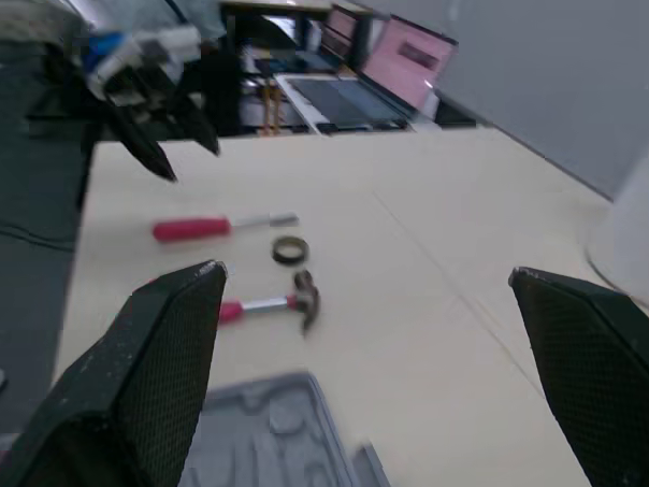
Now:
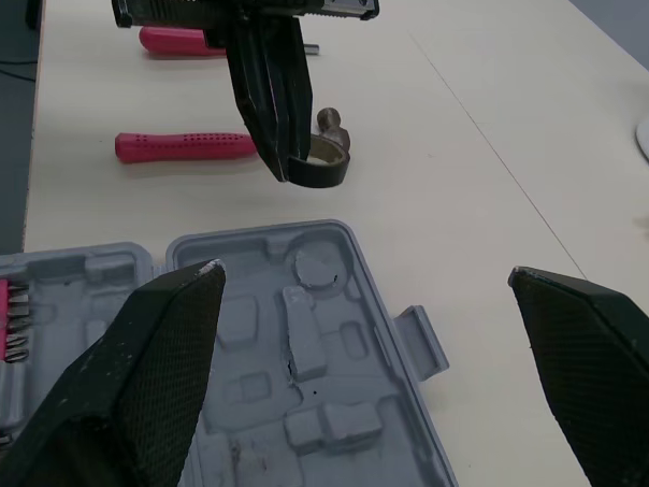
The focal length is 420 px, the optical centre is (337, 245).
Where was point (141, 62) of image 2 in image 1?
[151, 250]
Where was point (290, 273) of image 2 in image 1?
[264, 422]
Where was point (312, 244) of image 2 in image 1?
[282, 393]
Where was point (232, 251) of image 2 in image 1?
[214, 406]
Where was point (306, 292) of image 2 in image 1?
[276, 438]
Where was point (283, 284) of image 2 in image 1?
[256, 433]
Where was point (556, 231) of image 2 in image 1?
[512, 353]
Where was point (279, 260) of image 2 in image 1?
[254, 411]
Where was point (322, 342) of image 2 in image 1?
[288, 484]
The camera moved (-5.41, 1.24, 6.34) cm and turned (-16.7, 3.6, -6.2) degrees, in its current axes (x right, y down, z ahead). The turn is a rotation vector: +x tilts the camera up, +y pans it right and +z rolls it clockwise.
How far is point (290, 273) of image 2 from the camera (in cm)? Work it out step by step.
In image 1: (264, 422)
Lens distortion: small
Corrected for the turn = (264, 422) rotated by (16.7, -3.6, 6.2) degrees = (231, 282)
Parallax in x = 231 - 290 = -59 px
Pixels from centre = 231 - 337 = -106 px
Depth = (focal length * move right - pixels from centre * move ahead) / parallax = (420 * (-5.41) - (-106) * 6.34) / (-59) = (-2272.2 - (-672.04)) / (-59) = -1600.16 / (-59) = 27.1 cm
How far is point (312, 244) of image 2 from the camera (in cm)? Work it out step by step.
In image 1: (282, 393)
Lens distortion: small
Corrected for the turn = (282, 393) rotated by (16.7, -3.6, 6.2) degrees = (250, 258)
Parallax in x = 250 - 312 = -62 px
Pixels from centre = 250 - 337 = -87 px
Depth = (focal length * move right - pixels from centre * move ahead) / parallax = (420 * (-5.41) - (-87) * 6.34) / (-62) = (-2272.2 - (-551.58)) / (-62) = -1720.62 / (-62) = 27.8 cm
